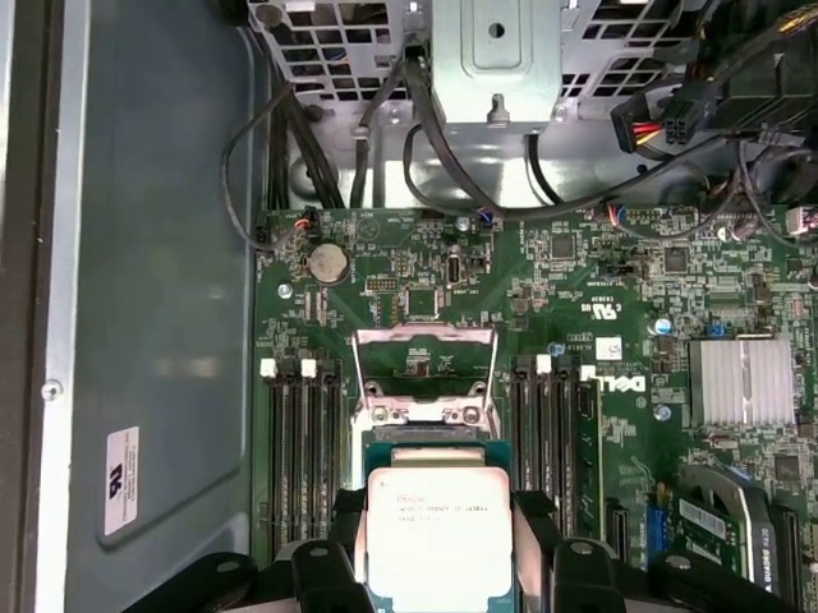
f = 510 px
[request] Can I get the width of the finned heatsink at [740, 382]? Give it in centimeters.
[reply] 5 cm
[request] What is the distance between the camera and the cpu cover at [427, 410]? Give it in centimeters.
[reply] 25 cm
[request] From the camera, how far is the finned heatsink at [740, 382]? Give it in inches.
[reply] 10 in
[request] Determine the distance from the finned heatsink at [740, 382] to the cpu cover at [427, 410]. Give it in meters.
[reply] 0.15 m
